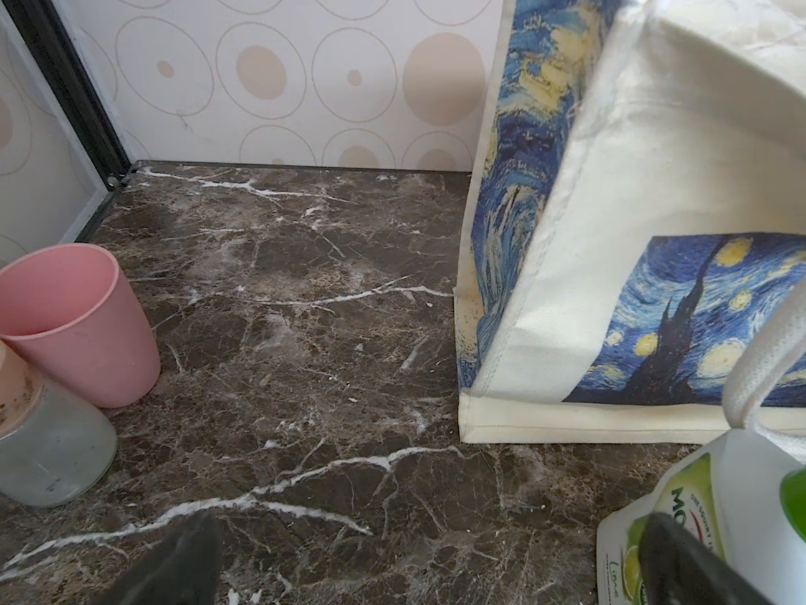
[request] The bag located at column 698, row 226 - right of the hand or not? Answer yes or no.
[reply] yes
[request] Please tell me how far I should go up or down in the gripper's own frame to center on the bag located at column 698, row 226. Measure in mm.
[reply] Move the gripper 30 mm up.
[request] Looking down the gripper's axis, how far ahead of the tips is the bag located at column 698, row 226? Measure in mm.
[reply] Around 119 mm forward.
